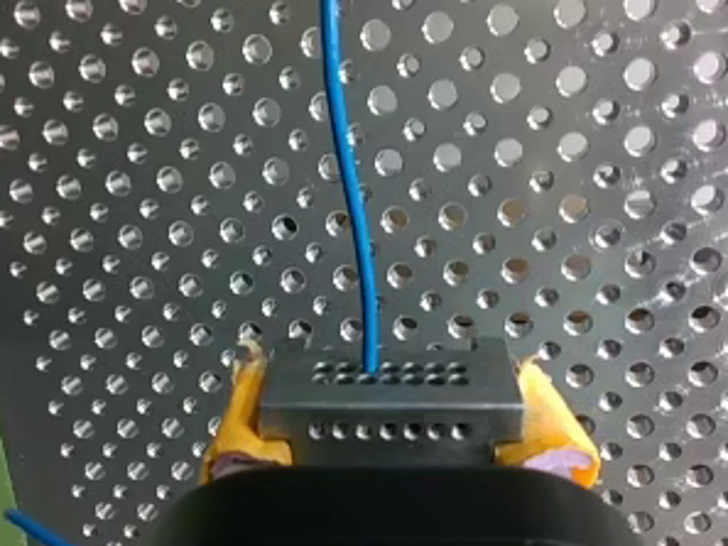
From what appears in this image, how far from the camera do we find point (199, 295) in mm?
279

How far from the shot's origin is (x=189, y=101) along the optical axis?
256 mm

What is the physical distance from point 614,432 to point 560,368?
0.103 feet

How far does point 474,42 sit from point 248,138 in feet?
0.27

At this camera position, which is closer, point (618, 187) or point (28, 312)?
point (618, 187)

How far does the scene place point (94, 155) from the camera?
10.64 inches

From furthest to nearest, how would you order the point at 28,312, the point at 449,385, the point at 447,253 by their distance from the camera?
the point at 28,312 > the point at 447,253 > the point at 449,385

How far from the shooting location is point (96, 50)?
257mm

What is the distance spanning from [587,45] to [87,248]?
7.54 inches

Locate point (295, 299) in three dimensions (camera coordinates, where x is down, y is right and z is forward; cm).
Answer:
(1.0, -2.5, 27.2)

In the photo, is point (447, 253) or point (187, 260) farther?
point (187, 260)

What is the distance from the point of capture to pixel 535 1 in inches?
8.86

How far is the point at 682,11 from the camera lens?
0.715 feet

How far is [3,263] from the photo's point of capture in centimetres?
29.2

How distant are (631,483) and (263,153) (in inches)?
7.04

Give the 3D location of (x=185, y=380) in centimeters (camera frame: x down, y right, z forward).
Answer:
(4.3, -7.1, 29.2)

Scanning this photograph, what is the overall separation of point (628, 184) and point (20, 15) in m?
0.21

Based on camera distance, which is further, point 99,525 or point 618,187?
point 99,525

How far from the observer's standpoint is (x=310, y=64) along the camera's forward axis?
0.24 m

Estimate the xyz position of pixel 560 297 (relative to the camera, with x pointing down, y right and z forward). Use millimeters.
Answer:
(8, 67, 252)

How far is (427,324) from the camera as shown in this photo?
26.5 cm

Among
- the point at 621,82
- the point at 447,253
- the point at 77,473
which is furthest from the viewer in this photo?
the point at 77,473

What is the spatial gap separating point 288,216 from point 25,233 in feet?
0.34
